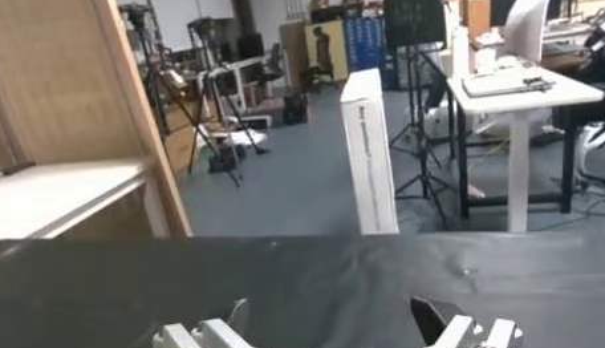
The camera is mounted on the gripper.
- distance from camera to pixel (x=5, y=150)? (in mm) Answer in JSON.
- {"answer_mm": 2096}
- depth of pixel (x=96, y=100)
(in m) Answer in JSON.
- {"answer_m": 1.719}
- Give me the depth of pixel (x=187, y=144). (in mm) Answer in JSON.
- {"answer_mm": 4480}
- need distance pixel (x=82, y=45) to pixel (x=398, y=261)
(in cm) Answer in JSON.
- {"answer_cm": 155.5}
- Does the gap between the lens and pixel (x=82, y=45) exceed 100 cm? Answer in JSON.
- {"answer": true}
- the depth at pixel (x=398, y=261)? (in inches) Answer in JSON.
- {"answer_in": 22.2}
